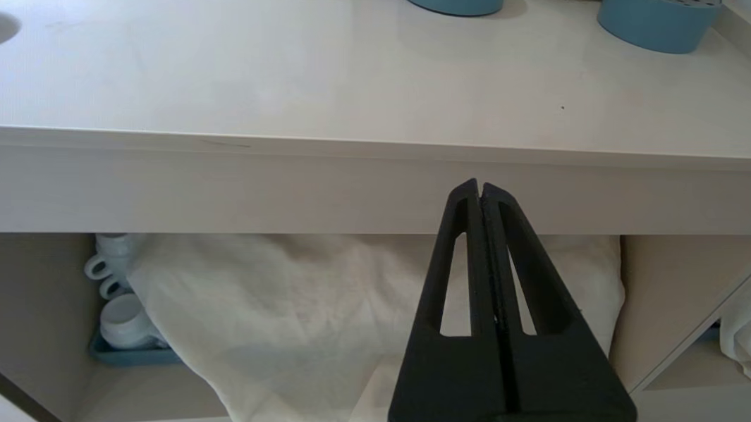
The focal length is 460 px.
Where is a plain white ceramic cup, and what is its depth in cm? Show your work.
Location: (131, 332)
Edge pixels: (110, 301), (140, 348)
Size in the image = √((140 - 110)² + (348 - 301)²) = 56 px
True size ≈ 7.8 cm
Depth = focal length · true size / size in the image = 460 · 7.8 / 56 = 64.1 cm
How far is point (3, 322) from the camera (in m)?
0.487
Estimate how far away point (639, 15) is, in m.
0.482
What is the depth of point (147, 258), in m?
0.600
